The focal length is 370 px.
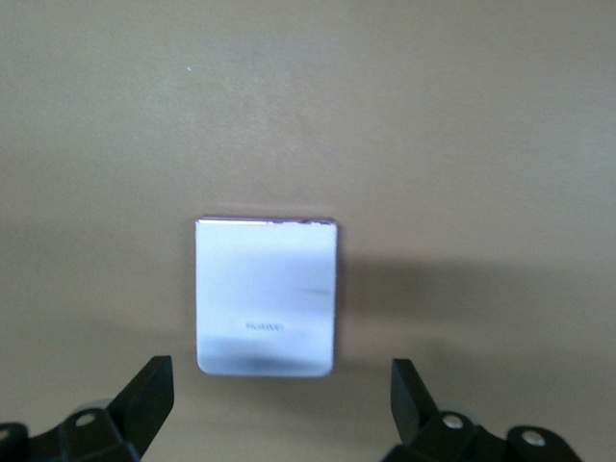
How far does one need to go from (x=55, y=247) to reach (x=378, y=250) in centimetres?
18.8

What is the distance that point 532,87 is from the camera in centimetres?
19.8

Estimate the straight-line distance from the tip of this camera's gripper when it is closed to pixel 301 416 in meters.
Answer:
0.075

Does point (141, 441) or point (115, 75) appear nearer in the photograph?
point (141, 441)

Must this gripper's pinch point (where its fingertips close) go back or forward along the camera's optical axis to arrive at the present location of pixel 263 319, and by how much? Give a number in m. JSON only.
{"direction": "forward", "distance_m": 0.037}

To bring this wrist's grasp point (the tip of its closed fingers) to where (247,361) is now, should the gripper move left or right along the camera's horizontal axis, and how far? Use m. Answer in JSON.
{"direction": "left", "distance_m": 0.023}

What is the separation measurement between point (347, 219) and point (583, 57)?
15.1cm

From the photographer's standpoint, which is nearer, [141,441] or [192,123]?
[141,441]

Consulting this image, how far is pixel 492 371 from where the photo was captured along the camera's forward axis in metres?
0.212

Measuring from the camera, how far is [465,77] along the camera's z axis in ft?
0.653

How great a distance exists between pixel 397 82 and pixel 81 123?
17.9cm

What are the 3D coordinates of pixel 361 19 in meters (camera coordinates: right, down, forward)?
(0.027, -0.115, 0.199)

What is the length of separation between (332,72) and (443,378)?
0.183m

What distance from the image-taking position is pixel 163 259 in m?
0.215

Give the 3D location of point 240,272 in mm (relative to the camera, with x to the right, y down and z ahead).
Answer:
(-37, 21, 199)

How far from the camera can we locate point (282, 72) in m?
0.203

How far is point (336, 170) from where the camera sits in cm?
20.6

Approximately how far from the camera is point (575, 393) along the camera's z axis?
0.691 feet

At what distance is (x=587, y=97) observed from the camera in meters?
0.197

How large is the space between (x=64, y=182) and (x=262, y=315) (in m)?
0.138

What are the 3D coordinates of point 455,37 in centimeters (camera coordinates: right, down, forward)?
(7.8, -10.5, 19.8)

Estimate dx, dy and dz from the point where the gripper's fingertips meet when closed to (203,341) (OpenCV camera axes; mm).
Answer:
(-48, 0, 39)

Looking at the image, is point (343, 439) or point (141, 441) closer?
point (141, 441)

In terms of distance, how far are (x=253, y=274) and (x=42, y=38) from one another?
0.178 m

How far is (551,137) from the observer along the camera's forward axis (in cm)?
19.9
